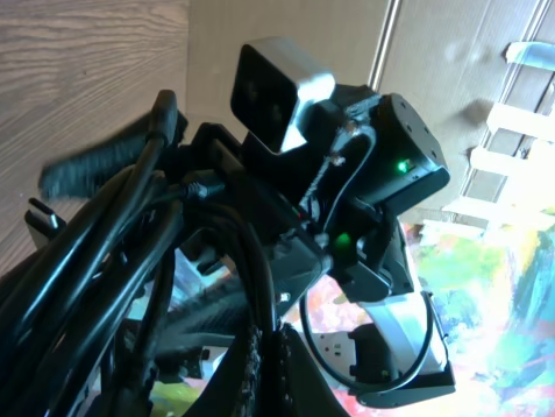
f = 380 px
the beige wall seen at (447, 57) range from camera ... 820 mm.
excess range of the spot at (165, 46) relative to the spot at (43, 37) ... 353 mm.
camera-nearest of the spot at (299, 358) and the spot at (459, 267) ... The spot at (299, 358).
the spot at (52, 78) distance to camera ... 350 mm.
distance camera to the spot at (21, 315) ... 81 mm.
